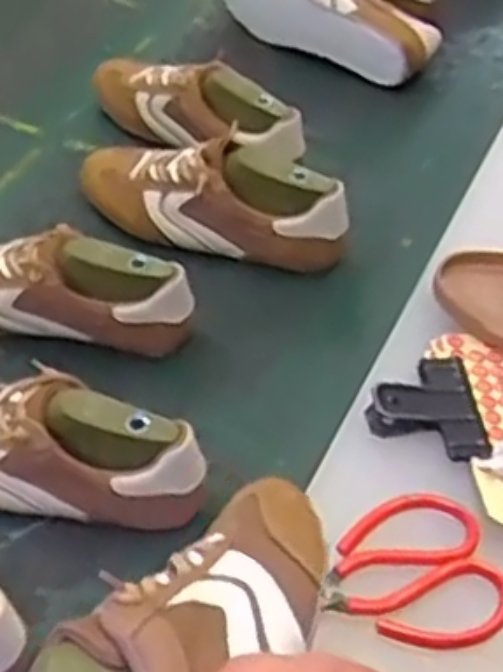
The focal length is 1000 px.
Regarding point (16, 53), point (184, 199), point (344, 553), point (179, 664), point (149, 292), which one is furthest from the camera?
point (16, 53)

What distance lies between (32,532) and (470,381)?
34.6 cm

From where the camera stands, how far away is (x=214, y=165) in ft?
2.915

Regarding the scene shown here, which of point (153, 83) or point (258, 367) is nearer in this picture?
point (258, 367)

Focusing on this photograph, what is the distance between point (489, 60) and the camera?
1.145 m

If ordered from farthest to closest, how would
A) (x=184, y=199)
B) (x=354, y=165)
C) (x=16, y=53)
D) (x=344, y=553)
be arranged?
(x=16, y=53)
(x=354, y=165)
(x=184, y=199)
(x=344, y=553)

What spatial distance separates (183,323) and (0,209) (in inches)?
10.86

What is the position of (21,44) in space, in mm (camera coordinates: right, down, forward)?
(-302, -383, 1277)

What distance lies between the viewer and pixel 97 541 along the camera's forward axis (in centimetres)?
75.4

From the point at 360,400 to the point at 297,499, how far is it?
238 millimetres

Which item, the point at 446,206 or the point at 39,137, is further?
the point at 39,137

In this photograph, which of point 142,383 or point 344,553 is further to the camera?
point 142,383

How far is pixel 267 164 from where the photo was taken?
2.866 ft

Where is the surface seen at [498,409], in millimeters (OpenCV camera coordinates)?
(177, 53, 744)

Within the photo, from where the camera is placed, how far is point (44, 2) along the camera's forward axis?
133.2 centimetres

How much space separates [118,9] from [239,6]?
0.163 meters

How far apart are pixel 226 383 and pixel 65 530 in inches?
8.12

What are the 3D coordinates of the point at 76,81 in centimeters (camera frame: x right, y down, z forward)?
(-20.4, -29.6, 113.8)

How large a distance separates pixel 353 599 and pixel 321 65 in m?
0.710

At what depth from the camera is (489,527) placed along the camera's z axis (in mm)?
676

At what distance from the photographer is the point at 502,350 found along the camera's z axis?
77.2 centimetres

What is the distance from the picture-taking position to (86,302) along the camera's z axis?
819 mm

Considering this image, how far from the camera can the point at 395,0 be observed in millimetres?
1150
